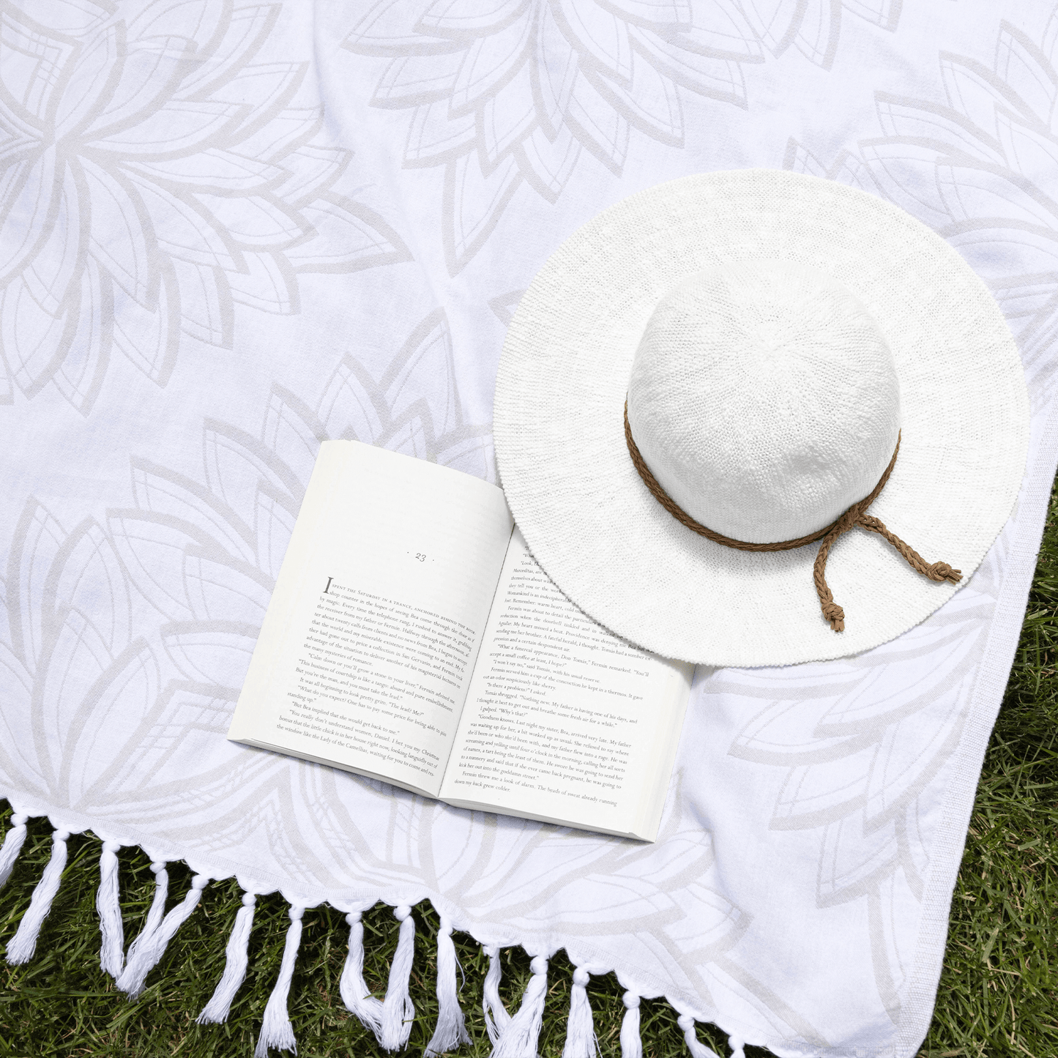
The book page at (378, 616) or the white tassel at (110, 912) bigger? book page
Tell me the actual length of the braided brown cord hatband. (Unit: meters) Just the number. 0.224
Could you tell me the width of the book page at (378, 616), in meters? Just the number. 0.145
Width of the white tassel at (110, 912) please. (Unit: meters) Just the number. 0.015
